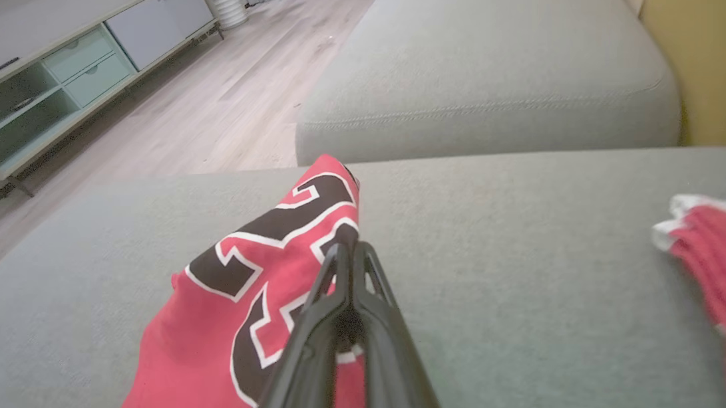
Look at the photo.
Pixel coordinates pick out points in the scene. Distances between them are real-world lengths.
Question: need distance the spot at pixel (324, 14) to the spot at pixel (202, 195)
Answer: 97.5 in

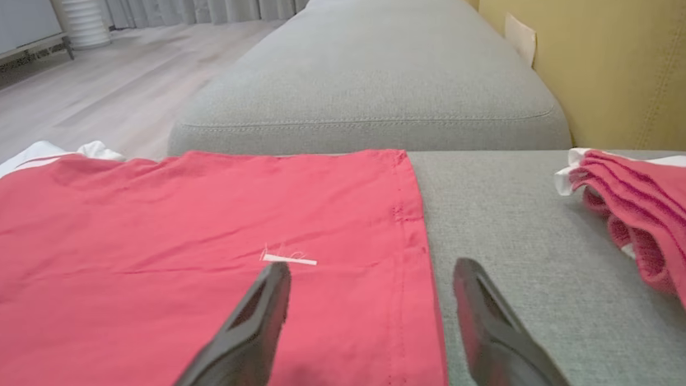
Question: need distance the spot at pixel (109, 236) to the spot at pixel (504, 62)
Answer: 23.3 in

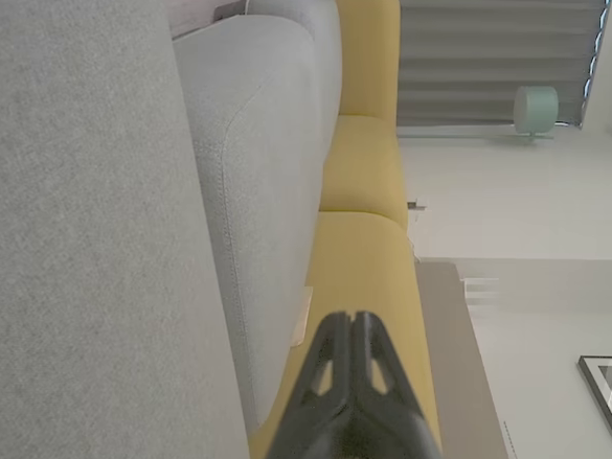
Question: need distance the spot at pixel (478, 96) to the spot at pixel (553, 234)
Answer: 70.3 in

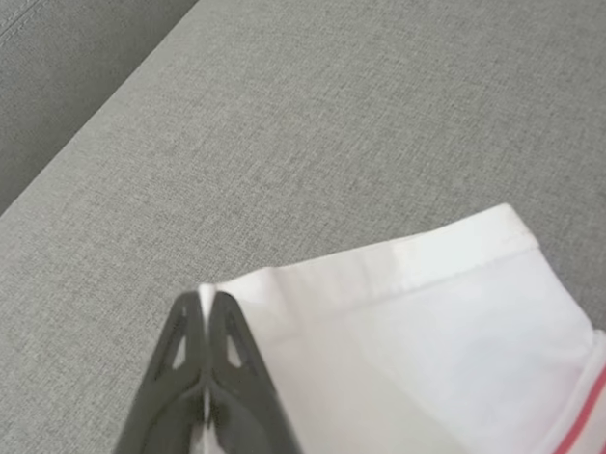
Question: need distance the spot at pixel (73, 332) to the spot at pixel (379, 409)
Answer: 4.5 in

